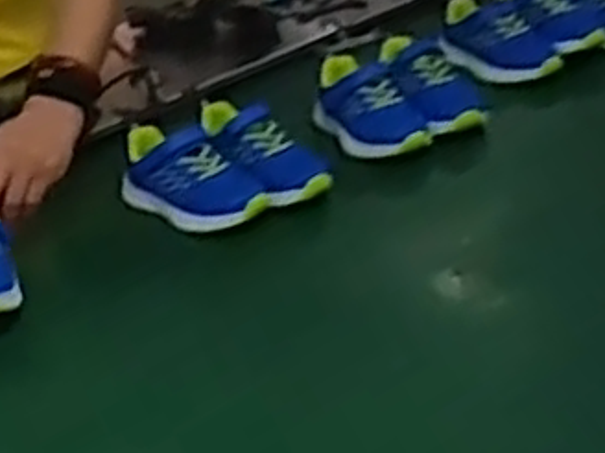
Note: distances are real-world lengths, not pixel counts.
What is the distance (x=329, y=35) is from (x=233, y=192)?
0.342 m

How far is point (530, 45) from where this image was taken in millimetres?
1343

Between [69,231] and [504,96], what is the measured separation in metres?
0.518

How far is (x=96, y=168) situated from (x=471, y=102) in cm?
38.9

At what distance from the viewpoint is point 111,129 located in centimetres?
112.6

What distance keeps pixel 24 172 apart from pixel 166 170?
143 mm

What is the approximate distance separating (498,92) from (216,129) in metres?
0.381

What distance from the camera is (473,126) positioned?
47.58 inches

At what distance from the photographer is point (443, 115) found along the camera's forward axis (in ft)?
3.943

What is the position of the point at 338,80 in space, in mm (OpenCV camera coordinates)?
(36, -153, 1224)

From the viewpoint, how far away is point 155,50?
1.518 m

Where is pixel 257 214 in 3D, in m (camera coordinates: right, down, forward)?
(-0.042, -0.011, 1.069)

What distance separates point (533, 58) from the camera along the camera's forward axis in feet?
4.376

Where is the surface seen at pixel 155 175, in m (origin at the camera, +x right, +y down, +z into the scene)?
(-0.139, -0.049, 1.092)

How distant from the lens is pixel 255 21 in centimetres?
145.3

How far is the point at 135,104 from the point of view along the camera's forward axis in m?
1.157

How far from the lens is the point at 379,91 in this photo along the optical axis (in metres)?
1.207
